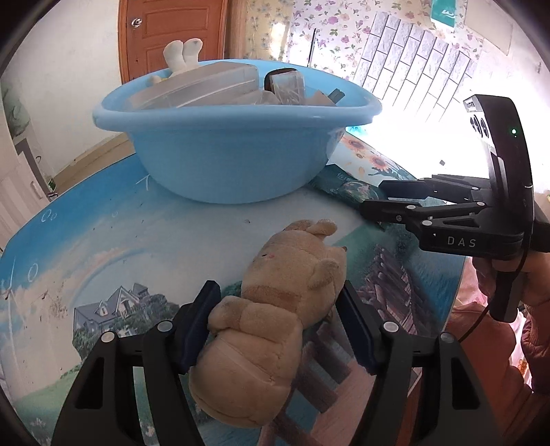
Input: Say the depth of the point at column 345, row 195.
A: 2.5in
B: 12.7in
C: 4.3in
D: 7.4in
Output: D
Input: Say the depth of the point at column 364, row 335.
A: 4.9in
B: 2.8in
Output: B
Input: Say the depth of the point at column 127, row 220.
A: 10.9in
B: 5.9in
C: 3.2in
D: 1.7in
Output: B
Input: Say the depth of the point at column 112, row 195.
A: 6.5in
B: 13.5in
Output: A
Input: Say the depth of the point at column 248, row 131.
A: 7.3in
B: 3.5in
Output: B
